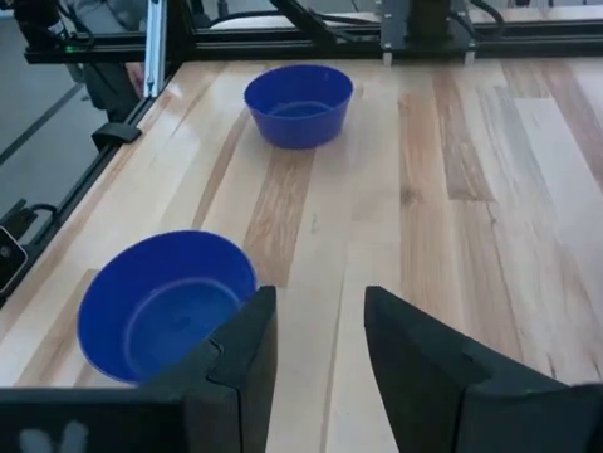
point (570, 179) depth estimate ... 0.38 metres.
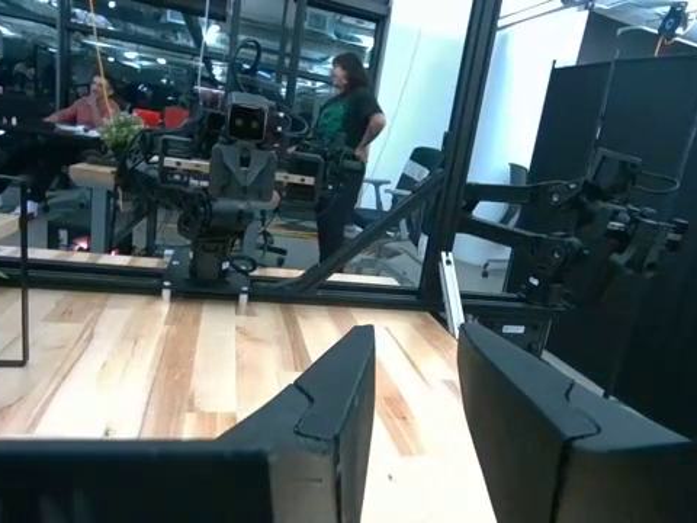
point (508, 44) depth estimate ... 3.50 metres.
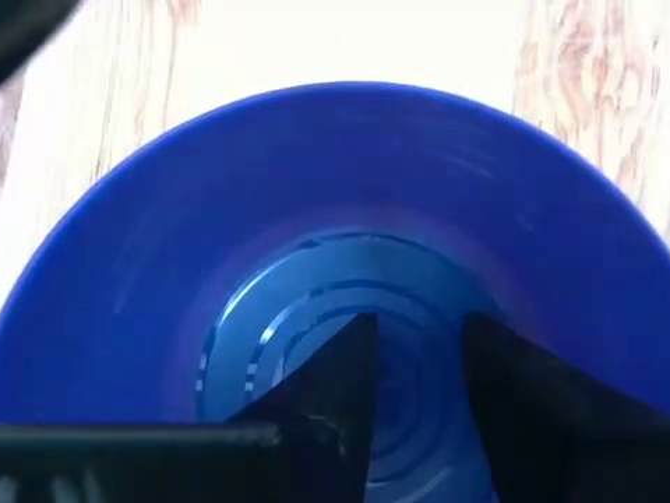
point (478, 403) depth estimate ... 0.09 metres.
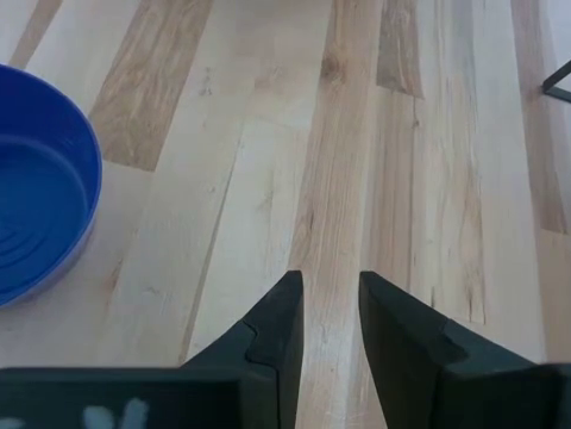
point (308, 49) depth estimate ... 0.28 metres.
